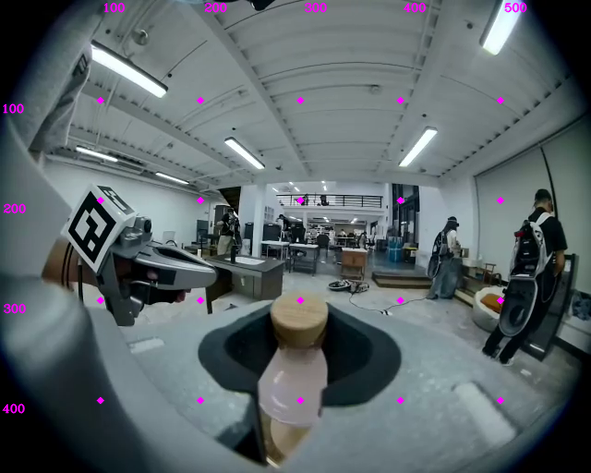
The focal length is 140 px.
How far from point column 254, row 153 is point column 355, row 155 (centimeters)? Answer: I get 243 cm.
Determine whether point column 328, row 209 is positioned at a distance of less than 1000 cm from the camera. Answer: Yes
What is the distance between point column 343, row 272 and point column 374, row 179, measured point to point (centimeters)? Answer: I'd say 272 cm.
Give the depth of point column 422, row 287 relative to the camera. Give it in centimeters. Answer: Close to 252 cm.
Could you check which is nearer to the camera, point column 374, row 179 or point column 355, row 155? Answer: Point column 355, row 155, it seems.
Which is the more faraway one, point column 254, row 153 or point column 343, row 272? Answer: Point column 343, row 272 is further away.
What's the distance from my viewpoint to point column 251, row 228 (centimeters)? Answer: Point column 251, row 228 sits about 480 cm away.
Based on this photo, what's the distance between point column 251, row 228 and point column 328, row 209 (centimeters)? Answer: Straight line: 322 cm.
